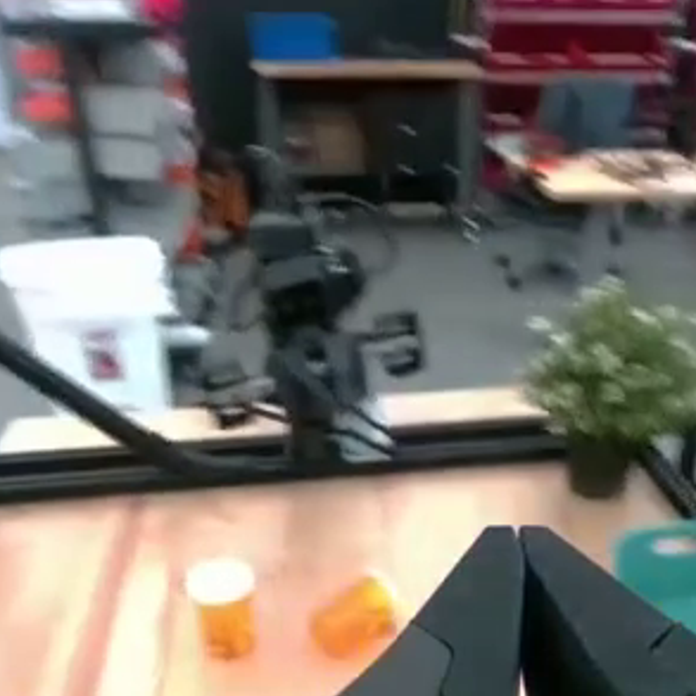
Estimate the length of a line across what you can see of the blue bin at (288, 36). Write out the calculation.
Physical size ≈ 44.5 cm
Edge pixels: (252, 36), (336, 36)
Size in pixels = 336 − 252 = 84 px
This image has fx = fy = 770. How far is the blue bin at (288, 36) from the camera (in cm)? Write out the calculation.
Distance from the camera = focal length × physical size / size in pixels = 770 × 44.5 / 84 = 407.9 cm
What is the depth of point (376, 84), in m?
4.323
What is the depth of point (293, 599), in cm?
66.2
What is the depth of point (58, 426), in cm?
89.6
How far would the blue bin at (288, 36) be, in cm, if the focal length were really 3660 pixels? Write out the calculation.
Distance from the camera = focal length × physical size / size in pixels = 3660 × 44.5 / 84 = 1938.9 cm
